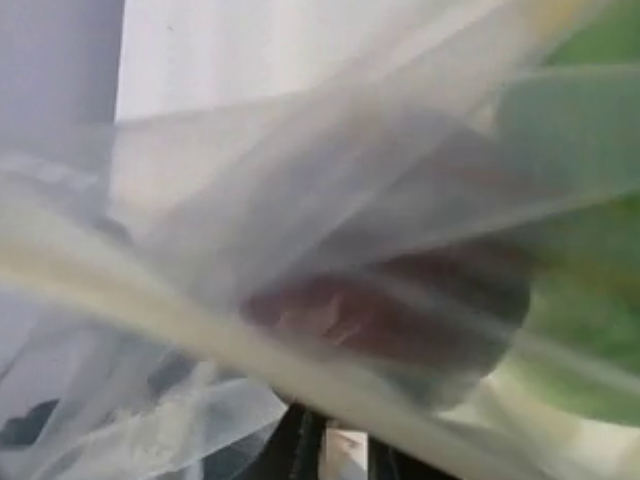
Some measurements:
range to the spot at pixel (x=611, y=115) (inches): 11.4
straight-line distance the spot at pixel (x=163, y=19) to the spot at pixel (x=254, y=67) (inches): 5.7
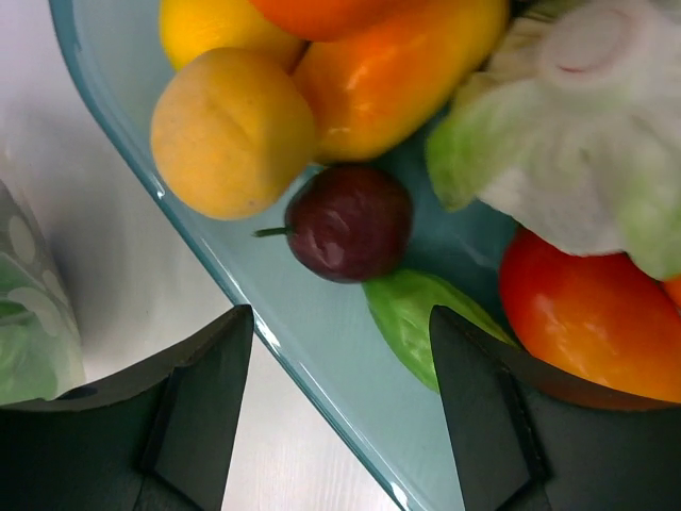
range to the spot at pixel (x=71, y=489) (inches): 2.2
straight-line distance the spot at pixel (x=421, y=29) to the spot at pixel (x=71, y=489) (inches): 6.6
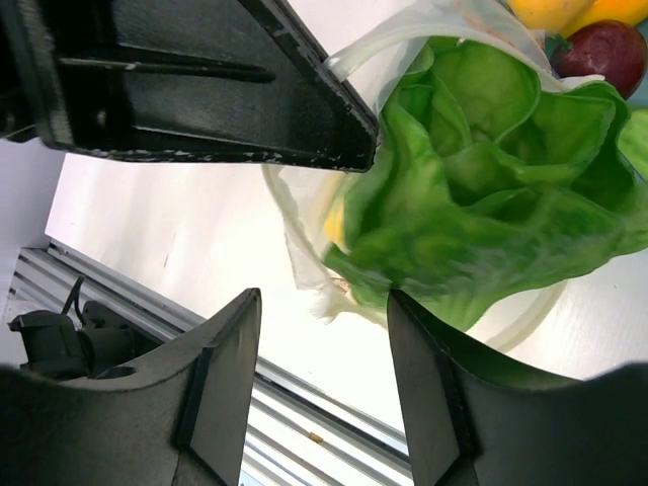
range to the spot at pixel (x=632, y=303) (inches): 11.5
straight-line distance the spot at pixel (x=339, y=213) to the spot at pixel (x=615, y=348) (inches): 10.9
